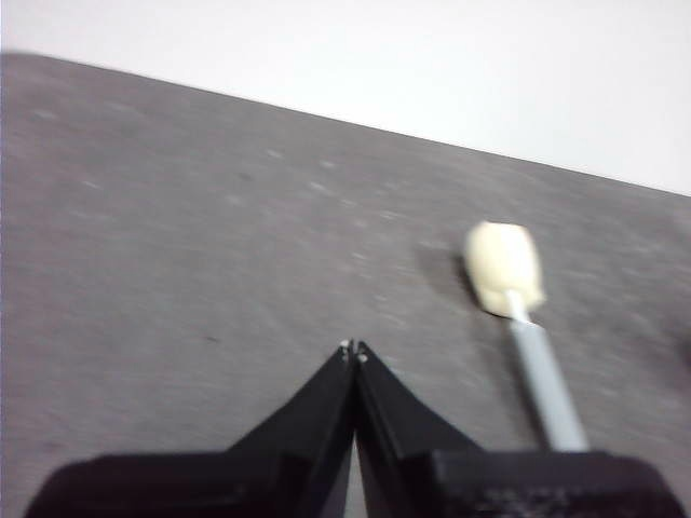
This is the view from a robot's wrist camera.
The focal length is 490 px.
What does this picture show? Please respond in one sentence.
The picture shows a black gripper in front of a dark, mottled surface on which a pale-headed object with a light grey handle is lying.
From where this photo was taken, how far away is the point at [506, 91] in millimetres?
760
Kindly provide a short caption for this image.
Gripper near a cream-headed utensil
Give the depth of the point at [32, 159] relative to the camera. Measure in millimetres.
421
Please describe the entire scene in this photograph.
A dark grey, speckled surface fills most of the view, with a plain white area beyond its far edge. On the right lies an object with a rounded, cream-coloured head and a light grey handle. The black fingers of a gripper meet near the bottom centre of the image.
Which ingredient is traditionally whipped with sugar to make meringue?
Egg whites
